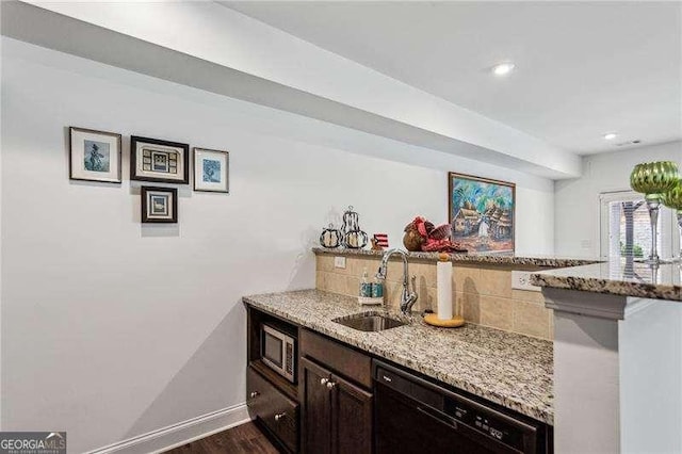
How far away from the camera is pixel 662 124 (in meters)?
3.77

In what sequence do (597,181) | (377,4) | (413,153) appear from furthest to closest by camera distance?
1. (597,181)
2. (413,153)
3. (377,4)

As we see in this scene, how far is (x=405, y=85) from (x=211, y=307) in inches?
87.6

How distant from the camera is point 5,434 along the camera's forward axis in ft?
5.50

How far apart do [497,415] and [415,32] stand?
6.69 feet

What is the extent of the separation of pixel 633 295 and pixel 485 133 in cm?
317

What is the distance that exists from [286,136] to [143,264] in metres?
1.33

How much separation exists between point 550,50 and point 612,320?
7.25 feet

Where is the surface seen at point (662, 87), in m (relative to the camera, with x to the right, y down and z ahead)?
(2.69, -1.17, 2.88)

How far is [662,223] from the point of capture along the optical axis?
457cm

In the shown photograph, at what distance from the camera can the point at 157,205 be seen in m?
2.07

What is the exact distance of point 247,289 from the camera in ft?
8.07

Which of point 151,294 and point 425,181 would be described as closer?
point 151,294

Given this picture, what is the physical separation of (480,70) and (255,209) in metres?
1.96

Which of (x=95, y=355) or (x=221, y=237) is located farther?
(x=221, y=237)

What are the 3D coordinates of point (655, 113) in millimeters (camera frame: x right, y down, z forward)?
(3165, -1141, 3455)

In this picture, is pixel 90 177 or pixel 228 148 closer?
pixel 90 177

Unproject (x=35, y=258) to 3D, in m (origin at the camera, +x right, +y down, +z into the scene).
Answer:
(-1.54, 0.16, 1.73)

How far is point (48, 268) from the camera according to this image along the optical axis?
5.78ft

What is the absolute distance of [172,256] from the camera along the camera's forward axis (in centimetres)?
214

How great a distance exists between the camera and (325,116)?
104 inches

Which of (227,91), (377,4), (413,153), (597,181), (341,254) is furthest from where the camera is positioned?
(597,181)

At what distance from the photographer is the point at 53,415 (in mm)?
1782
